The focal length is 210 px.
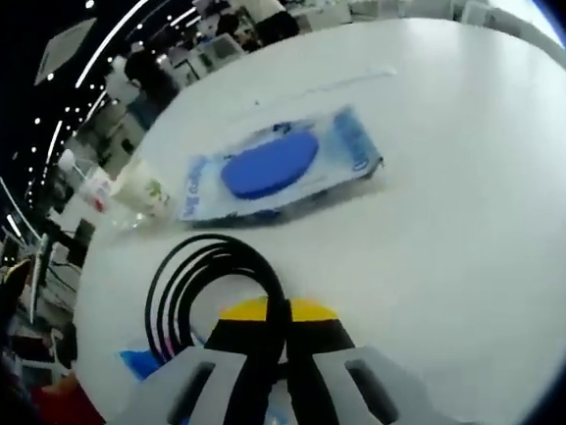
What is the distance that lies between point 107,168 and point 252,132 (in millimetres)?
5176

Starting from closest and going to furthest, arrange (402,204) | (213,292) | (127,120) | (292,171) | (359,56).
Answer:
1. (402,204)
2. (213,292)
3. (292,171)
4. (359,56)
5. (127,120)

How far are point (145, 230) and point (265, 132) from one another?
0.222 meters

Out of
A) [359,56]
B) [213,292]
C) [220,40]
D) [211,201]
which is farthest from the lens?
[220,40]

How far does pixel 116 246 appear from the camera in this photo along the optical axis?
0.283 meters

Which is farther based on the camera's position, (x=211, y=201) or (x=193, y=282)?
(x=211, y=201)

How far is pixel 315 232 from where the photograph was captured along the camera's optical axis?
0.156 meters

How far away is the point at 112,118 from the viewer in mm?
3016

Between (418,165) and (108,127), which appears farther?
(108,127)

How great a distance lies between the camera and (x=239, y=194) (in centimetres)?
19.8

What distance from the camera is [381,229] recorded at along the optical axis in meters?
0.136

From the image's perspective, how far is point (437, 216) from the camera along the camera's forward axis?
0.395ft

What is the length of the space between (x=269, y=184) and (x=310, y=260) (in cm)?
8.0

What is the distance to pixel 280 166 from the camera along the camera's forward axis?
19.5cm

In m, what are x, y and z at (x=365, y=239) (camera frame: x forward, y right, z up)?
(0.137, 0.058, -0.019)

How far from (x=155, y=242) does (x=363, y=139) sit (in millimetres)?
264

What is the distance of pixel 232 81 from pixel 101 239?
52.6 centimetres

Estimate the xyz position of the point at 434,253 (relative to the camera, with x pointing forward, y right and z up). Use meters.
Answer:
(0.110, 0.101, -0.028)

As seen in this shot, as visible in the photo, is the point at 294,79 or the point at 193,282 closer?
the point at 193,282

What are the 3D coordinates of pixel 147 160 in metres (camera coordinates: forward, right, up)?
(0.426, -0.335, 0.128)

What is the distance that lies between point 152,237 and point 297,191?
8.22 inches

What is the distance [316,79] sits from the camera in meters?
0.296

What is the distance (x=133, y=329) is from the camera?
0.173 meters
